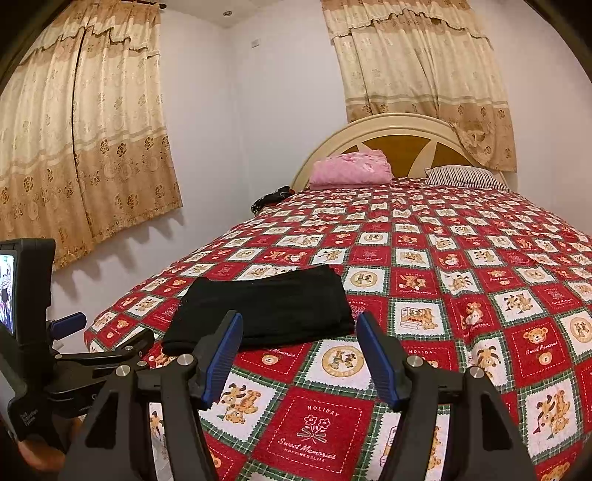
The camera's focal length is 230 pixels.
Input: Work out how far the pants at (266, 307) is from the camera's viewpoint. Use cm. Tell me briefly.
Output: Depth: 32.8 cm.
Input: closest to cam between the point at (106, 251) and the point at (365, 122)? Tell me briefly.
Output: The point at (106, 251), I think.
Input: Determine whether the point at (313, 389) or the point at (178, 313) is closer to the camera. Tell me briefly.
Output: The closer one is the point at (313, 389).
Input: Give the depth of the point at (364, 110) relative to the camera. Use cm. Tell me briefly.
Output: I'd estimate 153.0 cm.
